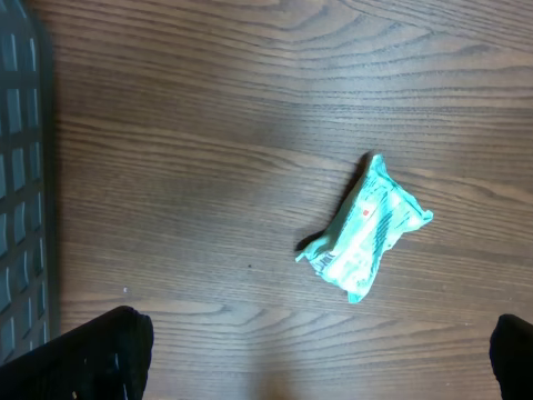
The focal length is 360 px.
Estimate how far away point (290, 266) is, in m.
0.353
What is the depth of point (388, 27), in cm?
30.0
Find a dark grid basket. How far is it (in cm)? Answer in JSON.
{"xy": [11, 311], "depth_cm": 23.5}
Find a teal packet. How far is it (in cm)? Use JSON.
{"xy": [381, 212], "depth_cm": 31.2}
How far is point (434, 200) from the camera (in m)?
0.352
